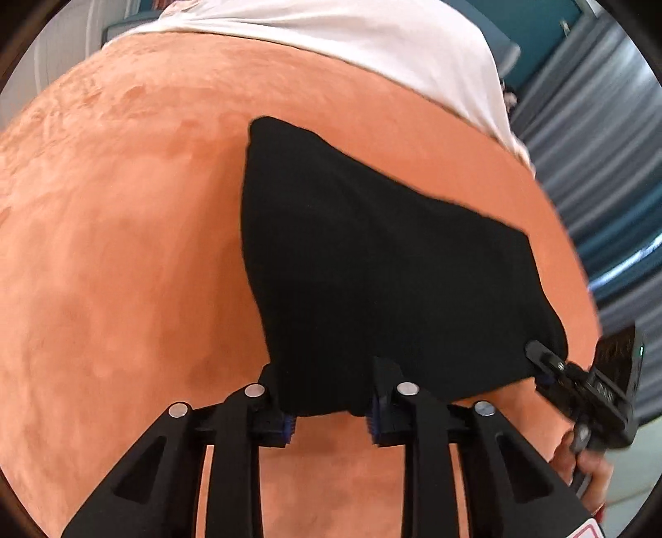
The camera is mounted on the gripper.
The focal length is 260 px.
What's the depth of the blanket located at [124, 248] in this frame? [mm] 142
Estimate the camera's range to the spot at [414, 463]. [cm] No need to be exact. 5
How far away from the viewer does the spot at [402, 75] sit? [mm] 521
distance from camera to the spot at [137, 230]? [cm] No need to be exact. 15
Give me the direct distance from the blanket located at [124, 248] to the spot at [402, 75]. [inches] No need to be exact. 29
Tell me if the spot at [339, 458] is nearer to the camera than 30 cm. yes
